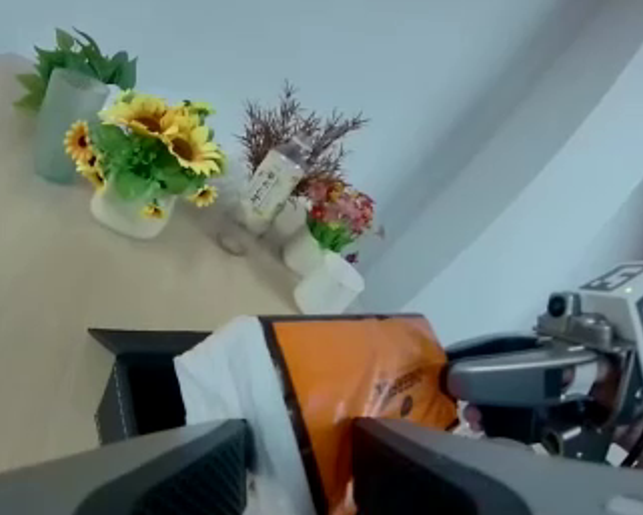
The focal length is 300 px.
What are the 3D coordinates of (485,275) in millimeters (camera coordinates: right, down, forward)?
(557, 56, 965)

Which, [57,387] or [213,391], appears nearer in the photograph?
[213,391]

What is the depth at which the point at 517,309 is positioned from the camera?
109.9 cm

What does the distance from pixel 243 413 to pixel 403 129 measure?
0.970 metres

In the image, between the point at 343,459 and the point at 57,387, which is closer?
the point at 343,459

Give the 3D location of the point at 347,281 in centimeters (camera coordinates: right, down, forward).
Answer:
(4.1, 3.7, 47.2)

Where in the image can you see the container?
[131, 383]

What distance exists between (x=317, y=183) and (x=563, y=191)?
860mm

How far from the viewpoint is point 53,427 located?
6.00 inches

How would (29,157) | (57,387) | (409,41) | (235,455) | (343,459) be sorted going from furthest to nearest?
1. (409,41)
2. (29,157)
3. (57,387)
4. (343,459)
5. (235,455)

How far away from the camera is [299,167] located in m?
0.434

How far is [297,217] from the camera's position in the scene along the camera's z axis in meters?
0.640

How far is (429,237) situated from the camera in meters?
1.021

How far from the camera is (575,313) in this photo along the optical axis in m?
0.196

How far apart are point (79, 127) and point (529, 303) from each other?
1413 mm

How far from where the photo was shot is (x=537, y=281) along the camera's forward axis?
1038mm

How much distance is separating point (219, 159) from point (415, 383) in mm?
333

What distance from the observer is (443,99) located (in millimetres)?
868
